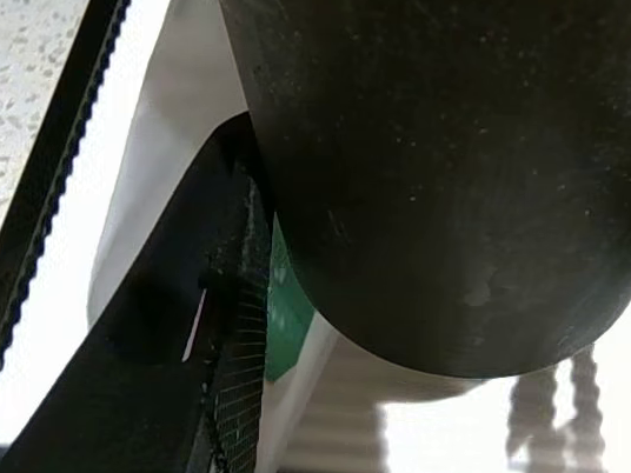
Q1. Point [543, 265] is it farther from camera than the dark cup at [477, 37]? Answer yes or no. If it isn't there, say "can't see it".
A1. Yes

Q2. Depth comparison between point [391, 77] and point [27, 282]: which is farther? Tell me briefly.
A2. Point [27, 282], by depth.

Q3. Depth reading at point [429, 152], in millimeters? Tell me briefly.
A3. The camera is 90 millimetres from point [429, 152].

